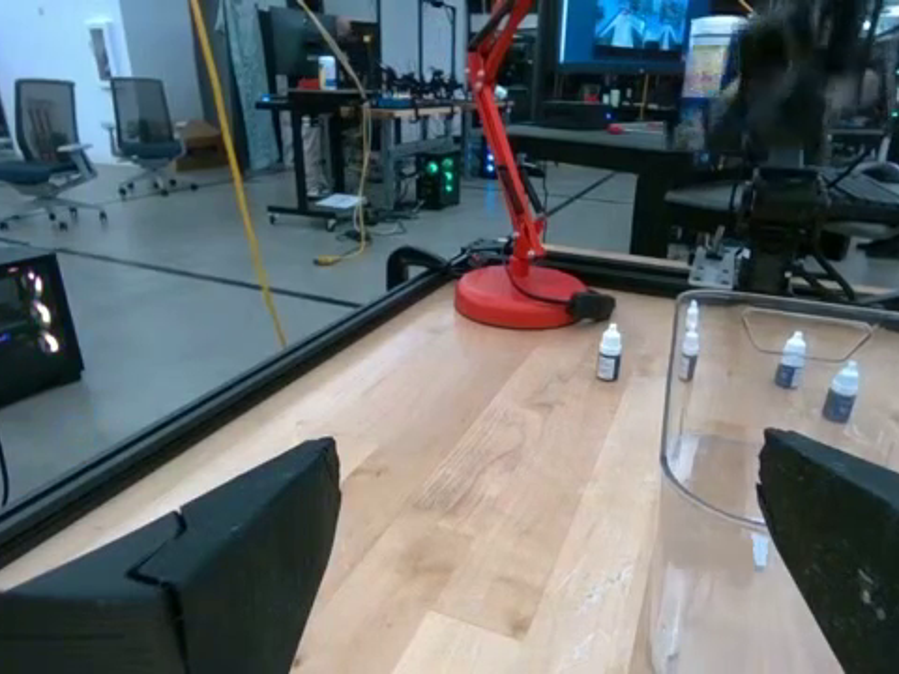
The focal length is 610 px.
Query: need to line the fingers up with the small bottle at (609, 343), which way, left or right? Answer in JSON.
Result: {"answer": "right"}
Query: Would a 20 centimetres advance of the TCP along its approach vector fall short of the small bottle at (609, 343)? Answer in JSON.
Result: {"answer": true}
